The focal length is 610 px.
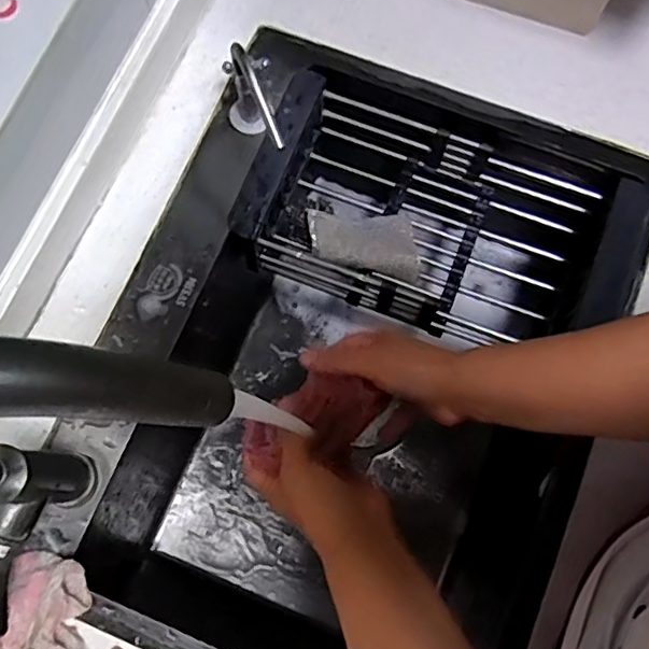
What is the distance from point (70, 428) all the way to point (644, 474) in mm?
495

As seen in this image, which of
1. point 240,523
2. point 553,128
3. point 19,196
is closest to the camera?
point 19,196

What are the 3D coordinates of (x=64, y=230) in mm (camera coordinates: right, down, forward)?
(-250, -89, 591)

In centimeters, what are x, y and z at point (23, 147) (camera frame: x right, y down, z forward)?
(-27.2, -15.8, 55.9)

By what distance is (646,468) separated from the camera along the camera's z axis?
1.671 feet

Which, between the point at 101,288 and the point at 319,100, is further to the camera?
the point at 319,100

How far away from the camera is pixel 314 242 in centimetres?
65.4

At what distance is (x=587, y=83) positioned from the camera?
26.11 inches

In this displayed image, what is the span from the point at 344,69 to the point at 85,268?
1.101ft

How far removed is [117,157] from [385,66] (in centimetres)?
29.2

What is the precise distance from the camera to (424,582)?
383 millimetres

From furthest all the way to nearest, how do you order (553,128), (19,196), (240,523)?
(240,523) > (553,128) > (19,196)

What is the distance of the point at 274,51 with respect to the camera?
0.660 m

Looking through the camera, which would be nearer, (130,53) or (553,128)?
(130,53)

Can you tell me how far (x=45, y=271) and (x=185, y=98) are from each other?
0.227 metres

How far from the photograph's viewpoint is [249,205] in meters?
0.608

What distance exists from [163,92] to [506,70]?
1.171 feet

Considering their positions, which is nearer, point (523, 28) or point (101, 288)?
point (101, 288)

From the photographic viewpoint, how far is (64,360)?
182 mm

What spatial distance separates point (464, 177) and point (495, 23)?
15.9cm

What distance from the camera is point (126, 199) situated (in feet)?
2.021

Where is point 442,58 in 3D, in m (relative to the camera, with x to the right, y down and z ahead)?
(0.122, -0.273, 0.658)

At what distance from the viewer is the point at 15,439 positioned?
523 mm
